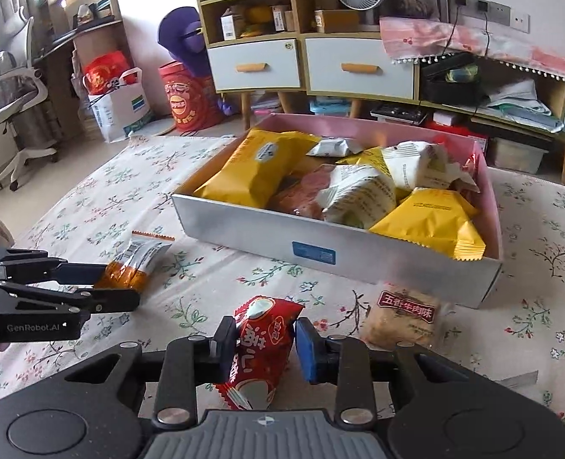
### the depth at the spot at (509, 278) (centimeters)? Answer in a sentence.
The spot at (509, 278) lies at roughly 19.7 cm from the camera.

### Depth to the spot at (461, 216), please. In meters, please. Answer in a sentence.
The depth of the spot at (461, 216) is 0.166 m.

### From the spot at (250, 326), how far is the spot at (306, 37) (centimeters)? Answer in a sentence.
The spot at (250, 326) and the spot at (306, 37) sit about 104.1 cm from each other.

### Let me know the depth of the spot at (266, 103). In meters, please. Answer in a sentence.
The spot at (266, 103) sits 1.198 m from the camera.

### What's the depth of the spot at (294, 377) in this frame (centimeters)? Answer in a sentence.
The camera sees the spot at (294, 377) at a depth of 16.4 cm.

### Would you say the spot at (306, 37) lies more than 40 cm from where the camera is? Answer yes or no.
Yes

